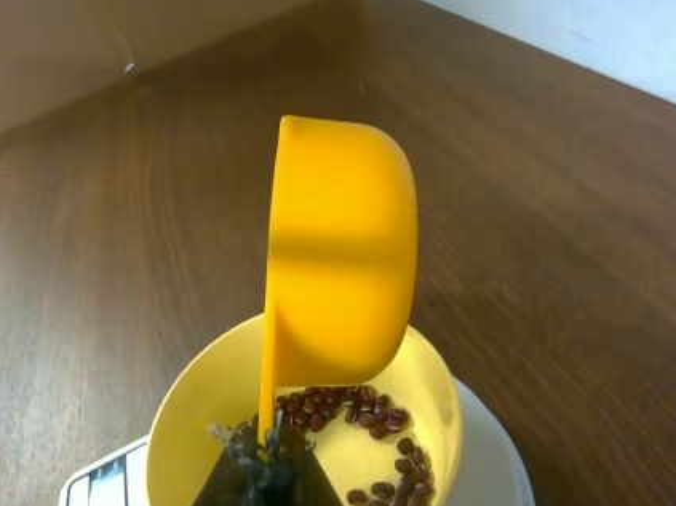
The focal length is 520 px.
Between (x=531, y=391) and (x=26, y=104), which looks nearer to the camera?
(x=531, y=391)

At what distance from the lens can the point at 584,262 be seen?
13.04 inches

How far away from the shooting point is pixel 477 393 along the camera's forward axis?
0.918 ft

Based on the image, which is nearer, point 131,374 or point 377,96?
point 131,374

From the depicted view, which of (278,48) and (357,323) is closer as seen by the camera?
(357,323)

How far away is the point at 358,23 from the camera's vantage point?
2.423 feet

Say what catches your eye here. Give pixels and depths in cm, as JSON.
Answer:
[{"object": "scoop", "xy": [339, 270], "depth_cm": 9.9}, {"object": "bowl", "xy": [194, 422], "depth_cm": 21.9}]

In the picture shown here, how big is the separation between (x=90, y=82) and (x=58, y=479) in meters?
0.708

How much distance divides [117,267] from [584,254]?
35.8 centimetres

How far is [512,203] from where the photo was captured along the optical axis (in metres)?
0.385

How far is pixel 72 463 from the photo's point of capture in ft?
0.975

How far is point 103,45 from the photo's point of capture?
788mm

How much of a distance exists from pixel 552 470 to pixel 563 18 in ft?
1.373

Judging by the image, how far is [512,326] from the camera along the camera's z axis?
0.307 metres

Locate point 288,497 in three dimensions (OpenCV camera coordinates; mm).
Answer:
(-7, 32, 67)

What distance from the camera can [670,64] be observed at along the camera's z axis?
41.6 cm

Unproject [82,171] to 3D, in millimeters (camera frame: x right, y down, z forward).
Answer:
(-315, -101, 607)

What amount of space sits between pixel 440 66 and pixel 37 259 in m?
0.464
